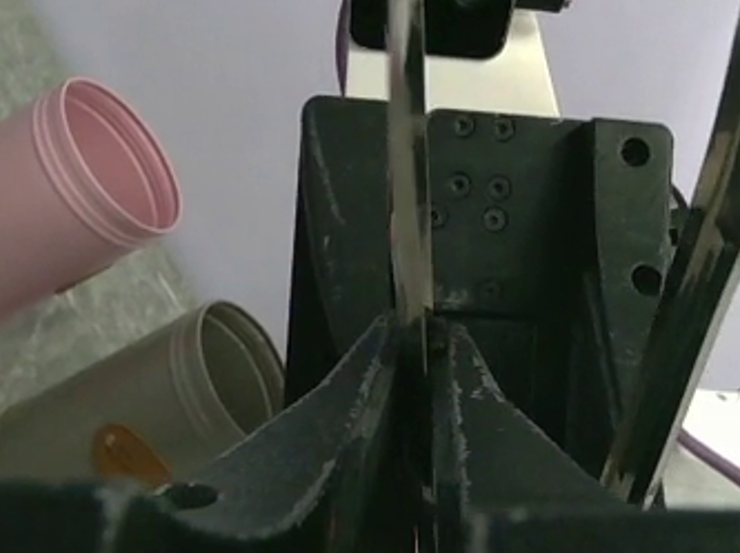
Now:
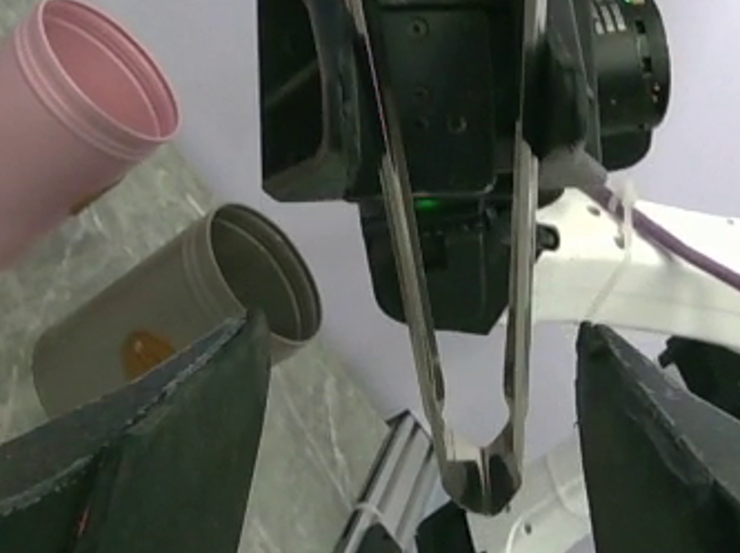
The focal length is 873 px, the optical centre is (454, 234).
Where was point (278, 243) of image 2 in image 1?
[260, 343]
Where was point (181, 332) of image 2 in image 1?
[157, 429]
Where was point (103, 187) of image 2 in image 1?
[93, 271]
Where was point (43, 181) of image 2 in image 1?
[37, 259]
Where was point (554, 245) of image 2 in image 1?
hidden
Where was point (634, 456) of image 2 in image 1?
on the gripper
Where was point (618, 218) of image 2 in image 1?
hidden
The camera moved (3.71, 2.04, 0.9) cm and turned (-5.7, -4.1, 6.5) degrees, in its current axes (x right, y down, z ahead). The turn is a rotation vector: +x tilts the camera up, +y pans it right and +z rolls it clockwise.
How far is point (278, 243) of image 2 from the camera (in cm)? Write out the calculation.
Match in image 1: (260, 343)
Lens distortion: small
Without the rotation = (260, 343) rotated by (5.7, 4.1, -6.5) degrees = (334, 272)
Disparity in x = 334 − 278 = 56 px
Pixels from centre = 334 − 454 = -120 px
Depth = (focal length × move right − pixels from centre × move ahead) ÷ disparity = (873 × 3.71 − (-120) × 0.9) ÷ 56 = (3238.83 − (-108)) ÷ 56 = 3346.83 ÷ 56 = 59.8 cm
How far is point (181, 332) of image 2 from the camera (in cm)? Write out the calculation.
Match in image 1: (157, 429)
Lens distortion: small
Without the rotation = (157, 429) rotated by (5.7, 4.1, -6.5) degrees = (248, 364)
Disparity in x = 248 − 181 = 67 px
Pixels from centre = 248 − 454 = -206 px
Depth = (focal length × move right − pixels from centre × move ahead) ÷ disparity = (873 × 3.71 − (-206) × 0.9) ÷ 67 = (3238.83 − (-185.4)) ÷ 67 = 3424.23 ÷ 67 = 51.1 cm
